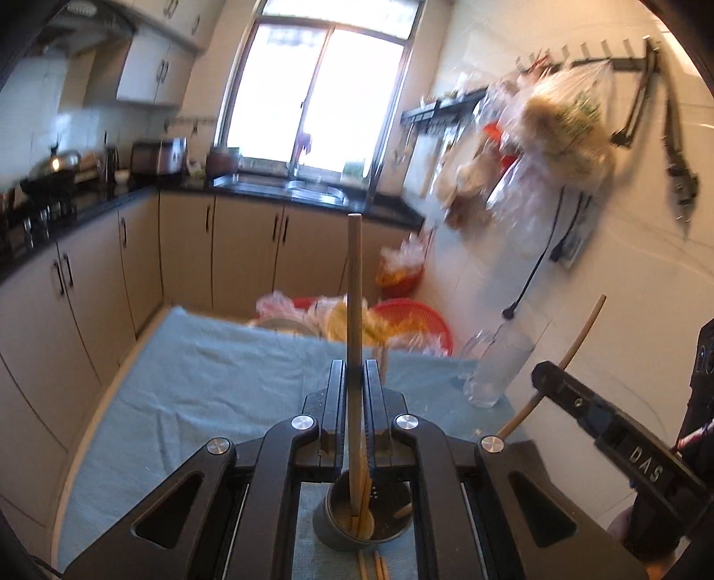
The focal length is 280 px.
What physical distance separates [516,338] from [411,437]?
17.59 inches

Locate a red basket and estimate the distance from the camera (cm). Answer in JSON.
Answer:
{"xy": [414, 319], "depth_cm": 96.0}

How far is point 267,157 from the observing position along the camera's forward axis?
1697 millimetres

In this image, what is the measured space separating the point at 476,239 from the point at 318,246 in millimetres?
802

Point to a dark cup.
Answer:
(328,524)

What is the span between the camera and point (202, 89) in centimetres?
125.5

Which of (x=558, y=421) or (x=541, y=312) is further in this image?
(x=541, y=312)

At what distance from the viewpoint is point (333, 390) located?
9.7 cm

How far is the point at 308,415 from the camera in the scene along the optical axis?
80mm

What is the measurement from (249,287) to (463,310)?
1127 millimetres

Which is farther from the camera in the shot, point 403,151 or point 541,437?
point 403,151

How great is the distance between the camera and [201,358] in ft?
1.291

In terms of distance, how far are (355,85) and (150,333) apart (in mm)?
2063

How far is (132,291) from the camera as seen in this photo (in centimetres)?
105.7

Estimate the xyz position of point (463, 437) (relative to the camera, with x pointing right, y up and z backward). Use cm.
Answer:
(18.3, -23.7, -39.2)

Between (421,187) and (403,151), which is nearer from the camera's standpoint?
(421,187)

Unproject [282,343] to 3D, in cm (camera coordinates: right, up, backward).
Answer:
(-13.3, -8.5, -48.8)

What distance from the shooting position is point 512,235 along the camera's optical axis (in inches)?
23.17

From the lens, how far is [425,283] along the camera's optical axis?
125.3 centimetres
